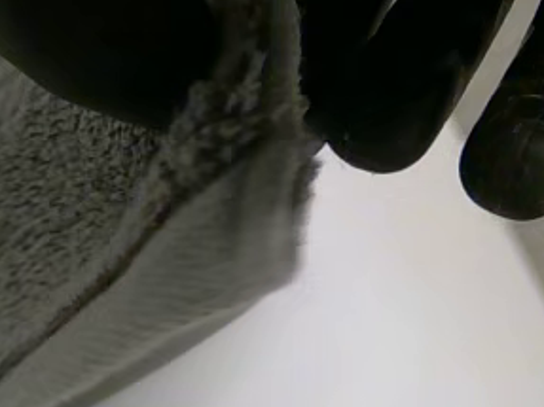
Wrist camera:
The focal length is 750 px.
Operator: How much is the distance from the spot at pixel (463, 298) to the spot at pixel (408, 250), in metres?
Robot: About 0.067 metres.
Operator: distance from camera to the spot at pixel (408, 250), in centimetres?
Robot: About 52.7 centimetres.
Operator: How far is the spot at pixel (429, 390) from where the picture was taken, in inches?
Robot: About 18.5 inches.
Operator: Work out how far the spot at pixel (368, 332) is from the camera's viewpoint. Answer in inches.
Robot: About 17.6 inches.
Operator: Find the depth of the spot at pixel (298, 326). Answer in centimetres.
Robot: About 40.4 centimetres.
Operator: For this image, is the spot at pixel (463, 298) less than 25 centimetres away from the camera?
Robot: No.
